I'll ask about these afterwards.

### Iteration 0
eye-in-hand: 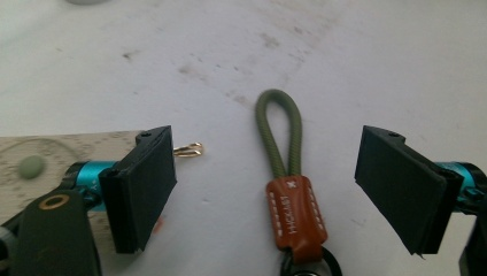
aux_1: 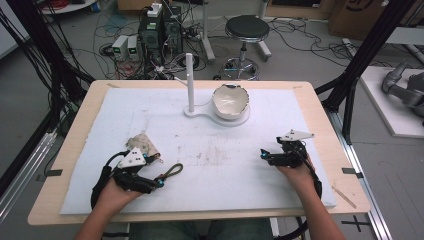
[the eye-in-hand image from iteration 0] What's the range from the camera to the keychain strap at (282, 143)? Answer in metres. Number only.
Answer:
0.155

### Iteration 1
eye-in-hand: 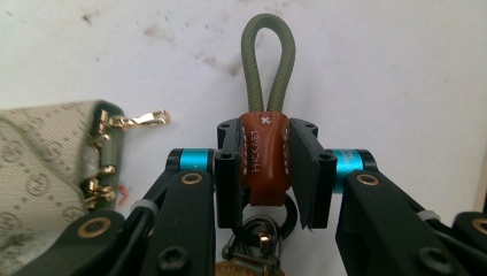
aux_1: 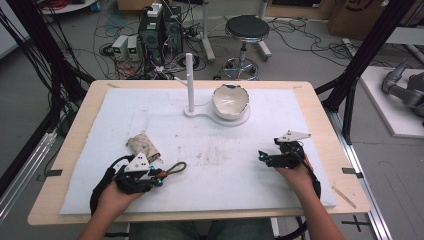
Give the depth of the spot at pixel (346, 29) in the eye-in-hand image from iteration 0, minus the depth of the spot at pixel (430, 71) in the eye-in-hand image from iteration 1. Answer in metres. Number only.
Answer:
0.068
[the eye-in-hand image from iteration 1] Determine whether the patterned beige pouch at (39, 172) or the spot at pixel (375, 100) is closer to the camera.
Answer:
patterned beige pouch at (39, 172)
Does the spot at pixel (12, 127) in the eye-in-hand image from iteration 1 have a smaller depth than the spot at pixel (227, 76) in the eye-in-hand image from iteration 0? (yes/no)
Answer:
Yes.
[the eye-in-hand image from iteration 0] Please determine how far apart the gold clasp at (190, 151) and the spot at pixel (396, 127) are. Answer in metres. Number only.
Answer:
0.134
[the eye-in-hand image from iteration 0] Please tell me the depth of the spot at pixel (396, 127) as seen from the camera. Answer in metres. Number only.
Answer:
0.162
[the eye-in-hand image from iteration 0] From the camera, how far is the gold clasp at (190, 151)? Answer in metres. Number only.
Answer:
0.149
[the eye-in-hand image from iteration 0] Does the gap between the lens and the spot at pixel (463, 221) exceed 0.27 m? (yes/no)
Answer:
No.
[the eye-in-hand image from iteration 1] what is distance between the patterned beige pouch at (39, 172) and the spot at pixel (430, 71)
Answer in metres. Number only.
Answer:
0.212
